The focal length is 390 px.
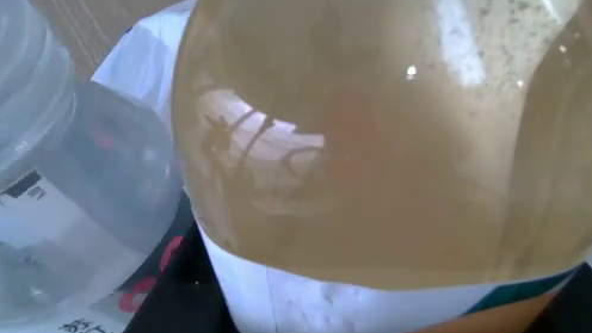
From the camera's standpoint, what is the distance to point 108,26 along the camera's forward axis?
336 millimetres

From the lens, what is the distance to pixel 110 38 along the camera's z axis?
1.071ft

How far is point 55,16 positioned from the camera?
0.350 metres

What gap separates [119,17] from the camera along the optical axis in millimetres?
343

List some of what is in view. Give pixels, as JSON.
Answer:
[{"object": "juice bottle", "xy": [419, 147]}, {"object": "clear bottle", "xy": [26, 183]}]
